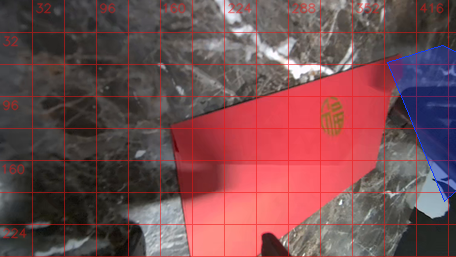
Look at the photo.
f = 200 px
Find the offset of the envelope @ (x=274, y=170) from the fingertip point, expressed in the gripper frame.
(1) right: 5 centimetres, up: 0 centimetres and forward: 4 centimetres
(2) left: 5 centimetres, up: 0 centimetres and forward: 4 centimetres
(1)
